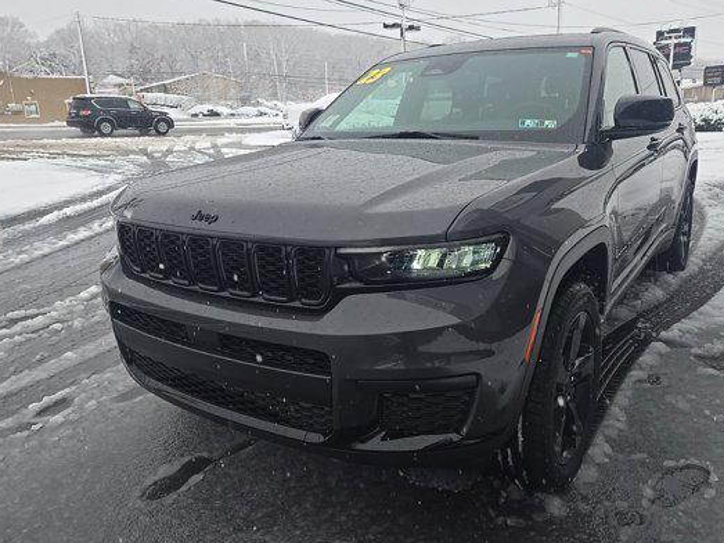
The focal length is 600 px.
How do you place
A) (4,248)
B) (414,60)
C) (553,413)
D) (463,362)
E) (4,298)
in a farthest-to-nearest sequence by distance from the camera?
(4,248) > (4,298) > (414,60) > (553,413) > (463,362)

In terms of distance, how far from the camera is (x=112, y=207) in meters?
2.60

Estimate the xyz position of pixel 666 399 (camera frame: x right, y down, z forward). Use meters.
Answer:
(1.50, 0.63, 2.93)

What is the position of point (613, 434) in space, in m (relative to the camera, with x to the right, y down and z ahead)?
(1.11, 0.72, 2.65)

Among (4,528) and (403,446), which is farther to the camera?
(4,528)

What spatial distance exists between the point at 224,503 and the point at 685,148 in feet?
13.9

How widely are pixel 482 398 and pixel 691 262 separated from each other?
4250 mm

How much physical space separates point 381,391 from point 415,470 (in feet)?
2.83

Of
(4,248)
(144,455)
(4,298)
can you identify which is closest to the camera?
(144,455)

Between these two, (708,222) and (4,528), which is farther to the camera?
(708,222)

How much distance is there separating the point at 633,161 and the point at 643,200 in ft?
1.09

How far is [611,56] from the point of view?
3148 millimetres

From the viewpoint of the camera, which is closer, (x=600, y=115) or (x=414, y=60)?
(x=600, y=115)

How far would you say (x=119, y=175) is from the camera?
40.1 feet

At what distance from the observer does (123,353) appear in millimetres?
2595

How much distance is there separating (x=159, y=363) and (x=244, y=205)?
0.75 meters

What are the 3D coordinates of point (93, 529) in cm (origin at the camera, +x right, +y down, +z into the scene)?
(-98, 94, 220)

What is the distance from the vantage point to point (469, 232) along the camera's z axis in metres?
1.75

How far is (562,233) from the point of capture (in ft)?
6.80

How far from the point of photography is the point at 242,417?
6.80 ft

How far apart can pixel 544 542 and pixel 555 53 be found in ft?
7.60

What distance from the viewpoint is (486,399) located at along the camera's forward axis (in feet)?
5.86

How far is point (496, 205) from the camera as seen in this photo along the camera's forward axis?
1.85m
